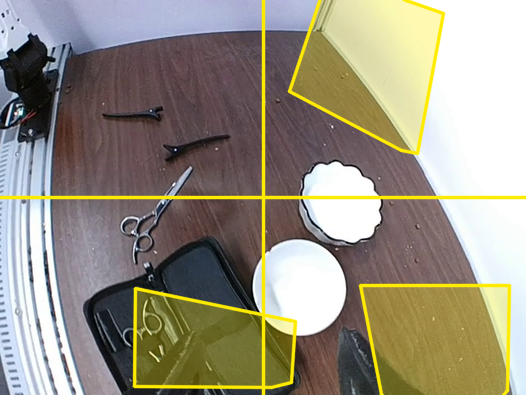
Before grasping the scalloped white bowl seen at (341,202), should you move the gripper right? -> Yes
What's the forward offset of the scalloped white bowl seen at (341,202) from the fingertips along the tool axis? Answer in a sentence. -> For the fingertips to be even with the scalloped white bowl seen at (341,202), the arm must advance 34.0cm.
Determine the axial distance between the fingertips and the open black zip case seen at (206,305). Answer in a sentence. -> The forward offset of the open black zip case seen at (206,305) from the gripper's fingertips along the approach axis is 17.2cm.
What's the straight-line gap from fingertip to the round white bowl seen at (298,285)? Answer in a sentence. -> Measured from the fingertips, the round white bowl seen at (298,285) is 23.2cm away.
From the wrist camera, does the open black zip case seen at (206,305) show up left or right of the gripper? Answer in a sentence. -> To line up with the open black zip case seen at (206,305), the gripper must shift left.
